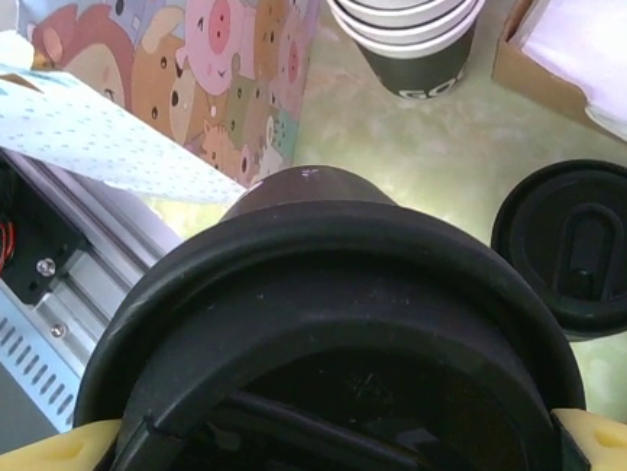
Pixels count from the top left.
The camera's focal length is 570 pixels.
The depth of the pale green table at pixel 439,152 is 38.9 centimeters.
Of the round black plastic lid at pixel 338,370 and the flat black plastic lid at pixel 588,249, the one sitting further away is the flat black plastic lid.
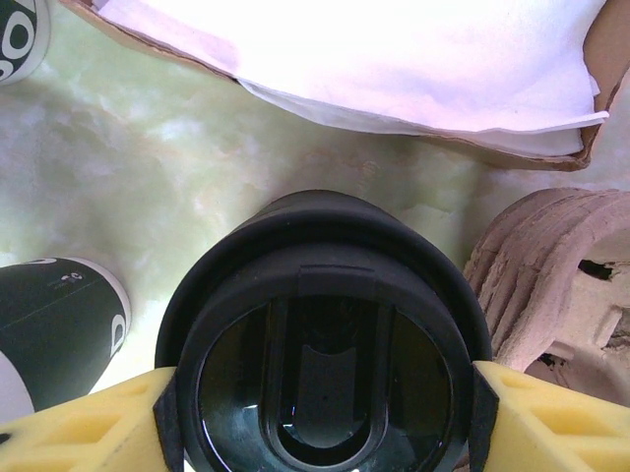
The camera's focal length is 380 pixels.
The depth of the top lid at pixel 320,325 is 8.6 centimeters.
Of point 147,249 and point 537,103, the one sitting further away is point 147,249.
